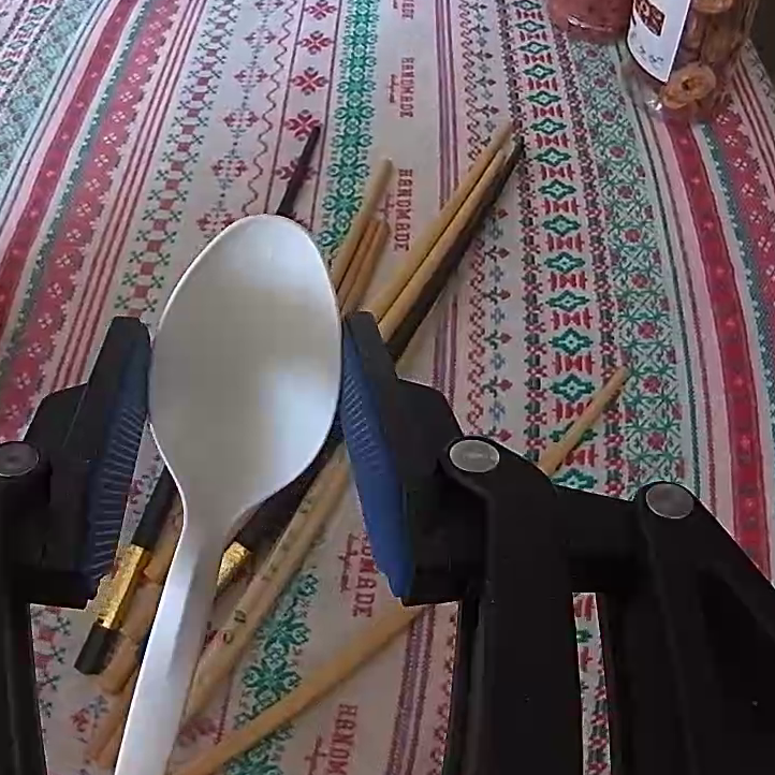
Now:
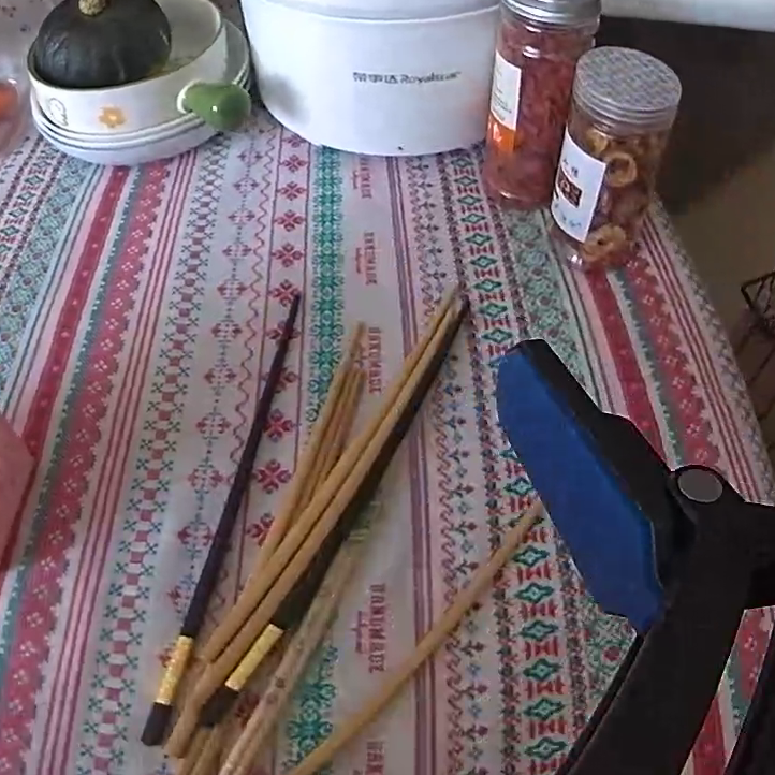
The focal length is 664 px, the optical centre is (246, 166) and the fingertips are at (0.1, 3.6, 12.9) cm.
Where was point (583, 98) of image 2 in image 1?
out of view
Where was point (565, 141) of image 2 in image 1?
out of view
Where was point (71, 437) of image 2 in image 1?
[42, 293]
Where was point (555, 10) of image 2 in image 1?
out of view
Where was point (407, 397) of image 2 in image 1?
[439, 258]
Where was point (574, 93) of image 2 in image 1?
out of view
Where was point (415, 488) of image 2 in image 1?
[439, 378]
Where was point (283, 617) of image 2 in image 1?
[252, 537]
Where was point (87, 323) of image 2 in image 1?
[74, 161]
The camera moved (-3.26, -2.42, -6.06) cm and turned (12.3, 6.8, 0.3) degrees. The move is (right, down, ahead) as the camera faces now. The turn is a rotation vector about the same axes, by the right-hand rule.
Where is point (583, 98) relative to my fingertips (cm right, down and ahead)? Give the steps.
In image 1: out of view, so can't triangulate
Depth by eye ≈ 29.8 cm
Right of the camera ≈ 16.7 cm
Down from the camera ≈ -3.4 cm
From the fingertips = (right, down, depth) - fingertips = (16.7, -3.4, 29.8) - (0.1, 3.6, 12.9) = (16.6, -7.0, 16.9) cm
Between the fingers? no
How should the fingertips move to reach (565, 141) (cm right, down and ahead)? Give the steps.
In image 1: out of view, so can't triangulate
Depth by eye ≈ 32.6 cm
Right of the camera ≈ 17.1 cm
Down from the camera ≈ -1.3 cm
From the fingertips = (right, down, depth) - fingertips = (17.1, -1.3, 32.6) - (0.1, 3.6, 12.9) = (17.0, -4.9, 19.7) cm
Between the fingers? no
